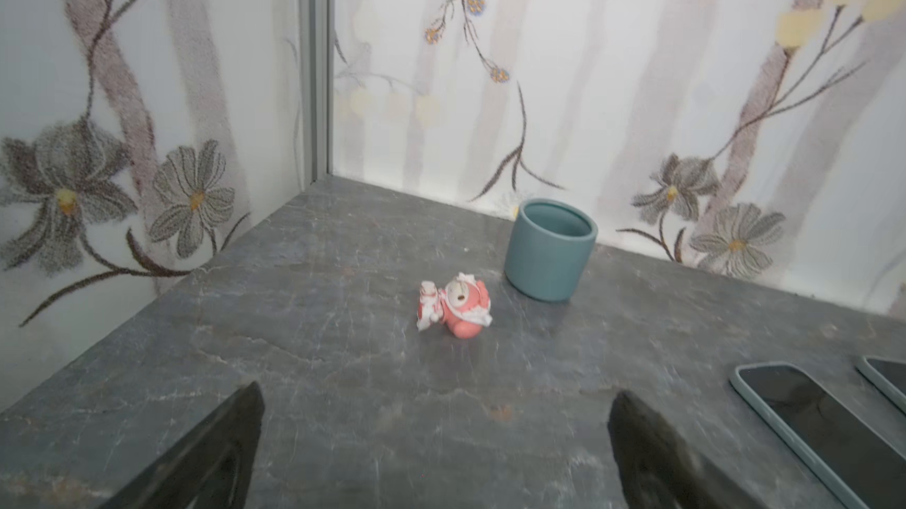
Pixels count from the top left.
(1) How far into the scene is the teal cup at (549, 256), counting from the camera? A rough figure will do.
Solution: 32cm
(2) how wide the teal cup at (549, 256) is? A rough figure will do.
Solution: 7cm
